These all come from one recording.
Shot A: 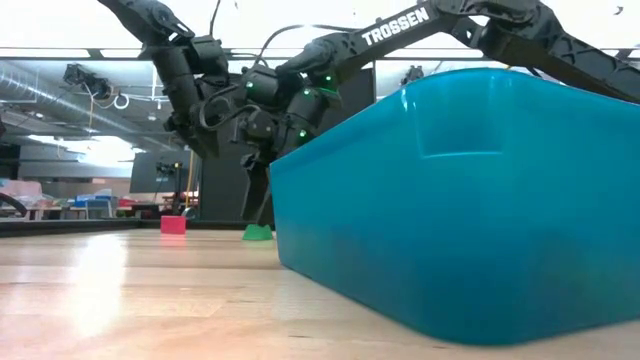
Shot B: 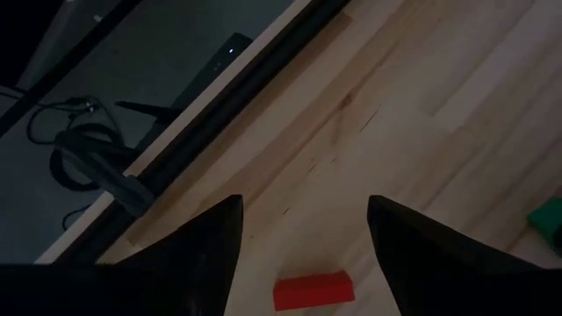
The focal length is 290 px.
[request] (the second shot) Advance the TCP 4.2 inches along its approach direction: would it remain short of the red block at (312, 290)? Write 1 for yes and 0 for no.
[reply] 0
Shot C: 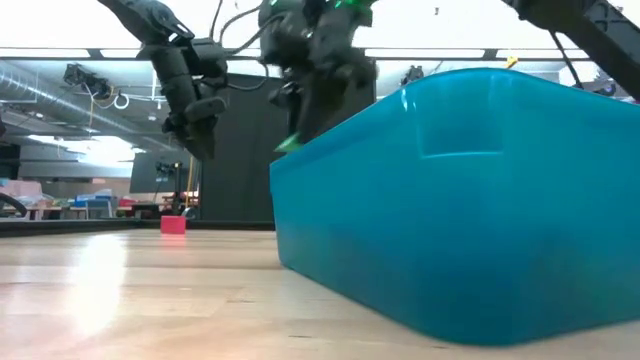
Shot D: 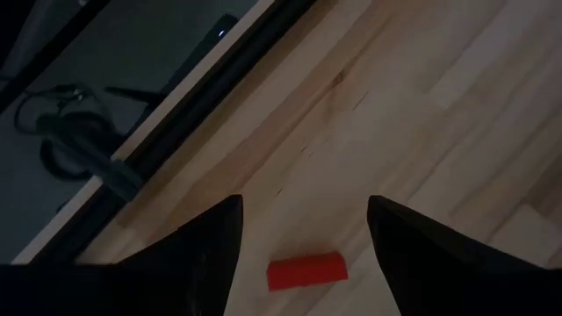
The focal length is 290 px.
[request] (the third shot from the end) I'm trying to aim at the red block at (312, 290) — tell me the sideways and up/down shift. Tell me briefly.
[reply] Roughly 0.5 inches right and 4.4 inches down.
